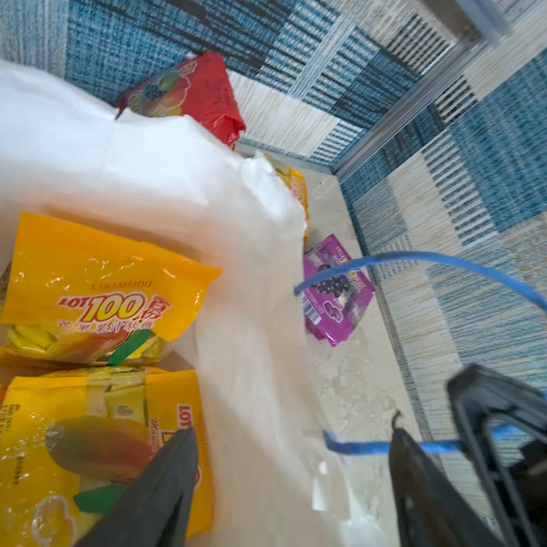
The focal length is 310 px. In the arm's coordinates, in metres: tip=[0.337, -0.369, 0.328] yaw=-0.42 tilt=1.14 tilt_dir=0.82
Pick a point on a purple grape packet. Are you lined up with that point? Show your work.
Purple grape packet: pixel (335, 292)
Spot straight below the gripper: (124, 470)
Offset right in the image ≈ 0.261 m
Offset up in the image ≈ 0.233 m
Image right, in the arm's axes = (cos(yaw), sin(yaw)) = (cos(-0.42), sin(-0.42)) = (0.913, -0.408)
Image up, in the arm's axes = (-sin(yaw), cos(yaw)) = (0.408, 0.913)
Move = offset right · image right + offset up · image up = 0.261 · (0.913, -0.408) + 0.233 · (0.408, 0.913) = (0.333, 0.106) m
New position = tip + move = (0.337, -0.369) + (0.333, 0.106) = (0.670, -0.263) m
Distance to move = √(0.333² + 0.106²) = 0.349 m
Lined up (within 0.02 m)? 0.349 ≥ 0.02, so no
